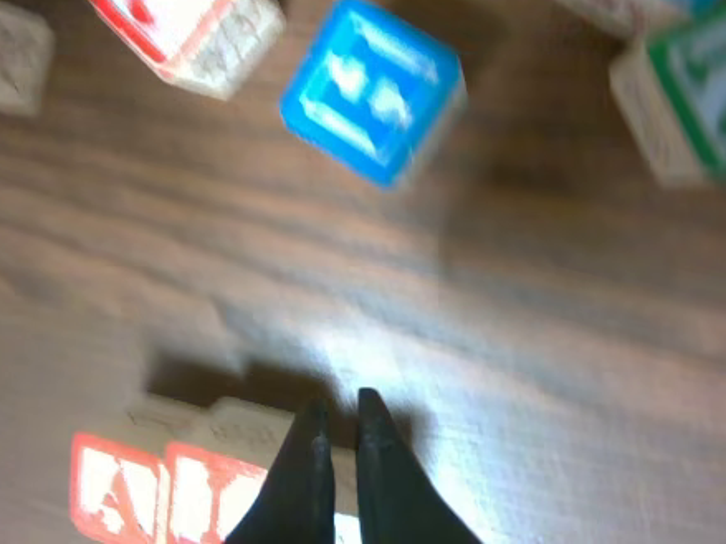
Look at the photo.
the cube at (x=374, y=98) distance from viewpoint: 113 millimeters
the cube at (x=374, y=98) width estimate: 31 millimeters
